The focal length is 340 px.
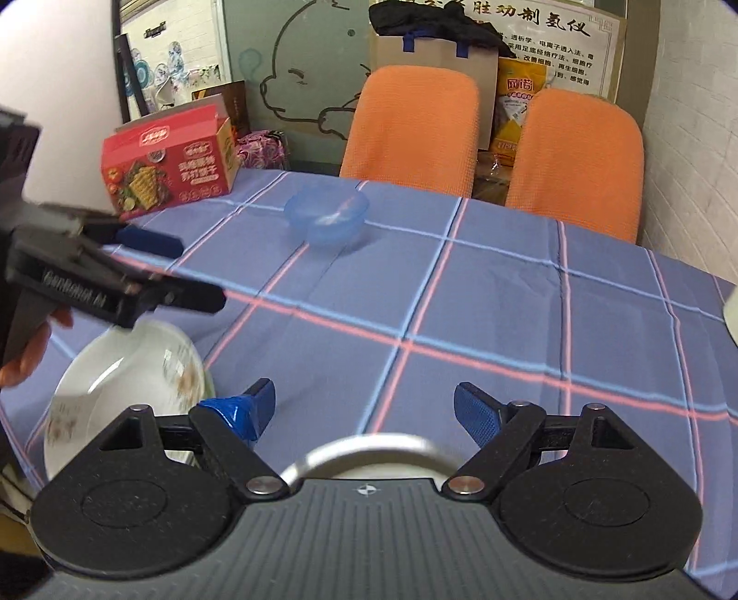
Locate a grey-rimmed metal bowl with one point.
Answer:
(364, 450)

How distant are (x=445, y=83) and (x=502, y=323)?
71.4cm

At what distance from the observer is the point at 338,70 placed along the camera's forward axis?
1254 millimetres

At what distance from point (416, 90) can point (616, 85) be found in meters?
0.808

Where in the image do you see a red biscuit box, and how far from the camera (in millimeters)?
(170, 168), 459 millimeters

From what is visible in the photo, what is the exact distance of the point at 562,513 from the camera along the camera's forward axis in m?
0.044

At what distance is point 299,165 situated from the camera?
1.625 metres

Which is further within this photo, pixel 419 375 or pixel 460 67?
pixel 460 67

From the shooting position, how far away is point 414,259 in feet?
1.234

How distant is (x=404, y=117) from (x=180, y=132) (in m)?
0.584

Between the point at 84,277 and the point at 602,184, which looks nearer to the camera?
the point at 84,277

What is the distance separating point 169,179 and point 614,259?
0.679 m

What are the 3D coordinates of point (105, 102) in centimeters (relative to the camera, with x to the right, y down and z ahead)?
(-59.2, -44.5, 49.7)

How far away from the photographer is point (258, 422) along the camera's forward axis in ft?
0.362

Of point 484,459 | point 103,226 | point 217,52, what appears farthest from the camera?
point 217,52

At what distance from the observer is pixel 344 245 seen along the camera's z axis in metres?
0.399

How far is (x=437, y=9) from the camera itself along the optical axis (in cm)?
83.3

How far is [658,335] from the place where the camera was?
0.280 meters

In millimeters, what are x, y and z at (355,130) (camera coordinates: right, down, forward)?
(-41, -477, 879)
